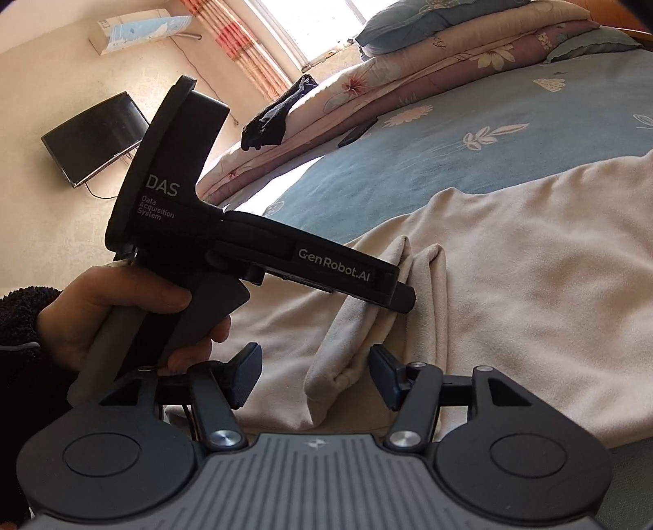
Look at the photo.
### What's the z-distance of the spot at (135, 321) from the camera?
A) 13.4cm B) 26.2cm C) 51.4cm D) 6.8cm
A

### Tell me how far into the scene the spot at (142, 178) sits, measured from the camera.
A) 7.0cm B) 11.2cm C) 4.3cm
B

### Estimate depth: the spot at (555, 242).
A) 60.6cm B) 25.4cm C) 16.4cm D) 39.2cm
C

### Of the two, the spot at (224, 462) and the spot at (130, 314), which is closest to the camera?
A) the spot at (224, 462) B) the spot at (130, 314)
A

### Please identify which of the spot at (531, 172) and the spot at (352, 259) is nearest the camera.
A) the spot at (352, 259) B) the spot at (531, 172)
A

